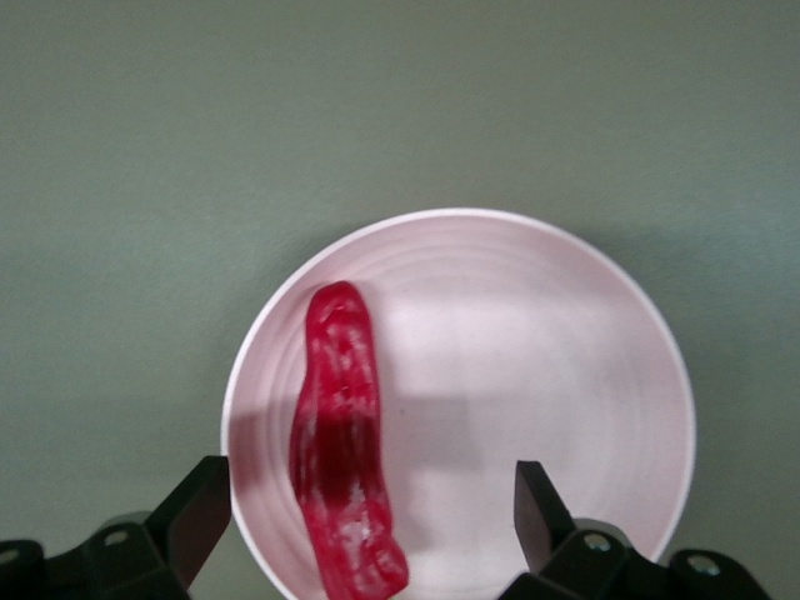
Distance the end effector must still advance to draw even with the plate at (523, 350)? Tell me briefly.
About 6.2 centimetres.
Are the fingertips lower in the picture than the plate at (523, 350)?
Yes.
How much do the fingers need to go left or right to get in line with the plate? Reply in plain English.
6.5 centimetres to the right to line up with the plate.
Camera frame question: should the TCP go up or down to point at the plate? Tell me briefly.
Shift up.
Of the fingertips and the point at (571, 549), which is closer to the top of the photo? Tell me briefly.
The fingertips are nearer the top of the photo than the point at (571, 549).
